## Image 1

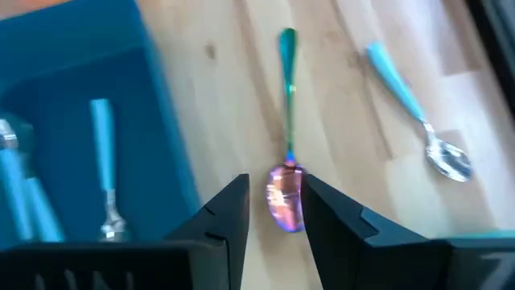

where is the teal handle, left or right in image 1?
right
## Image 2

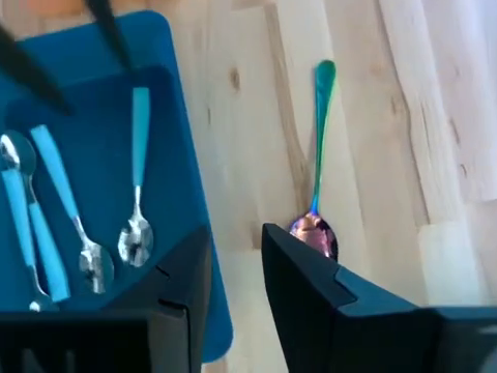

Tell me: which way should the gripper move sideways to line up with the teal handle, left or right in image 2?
left
